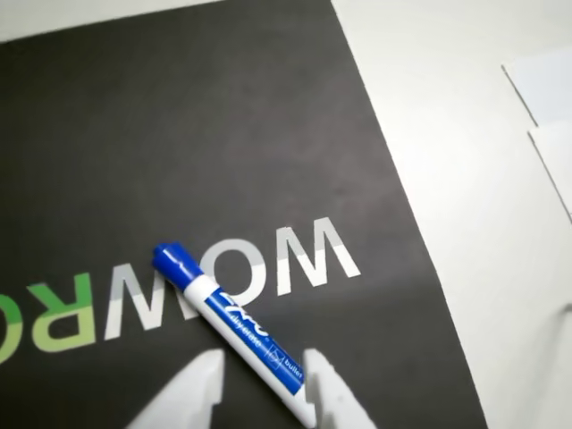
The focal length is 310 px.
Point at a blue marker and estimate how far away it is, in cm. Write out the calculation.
Pixel: (233, 322)
Opposite edges: (229, 342), (253, 320)
Apparent size = sqrt((253 - 229)^2 + (342 - 320)^2) = 33 px
Physical size: about 1.6 cm
Distance from the camera = focal length * physical size / apparent size = 310 * 1.6 / 33 = 15.0 cm
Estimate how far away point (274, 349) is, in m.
0.155
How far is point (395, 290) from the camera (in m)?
0.180
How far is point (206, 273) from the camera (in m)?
0.175
